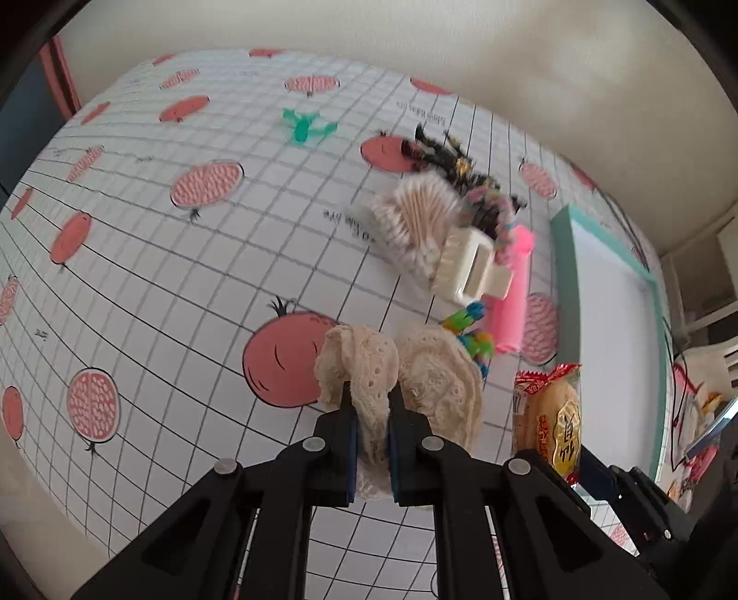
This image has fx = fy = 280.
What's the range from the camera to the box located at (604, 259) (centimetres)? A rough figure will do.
28 centimetres
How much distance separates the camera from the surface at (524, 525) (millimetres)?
41 millimetres
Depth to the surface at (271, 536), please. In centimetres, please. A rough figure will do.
4 centimetres
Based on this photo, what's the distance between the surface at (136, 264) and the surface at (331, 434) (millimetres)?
232 millimetres
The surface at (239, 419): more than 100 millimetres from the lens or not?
Yes
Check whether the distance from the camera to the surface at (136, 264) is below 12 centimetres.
No
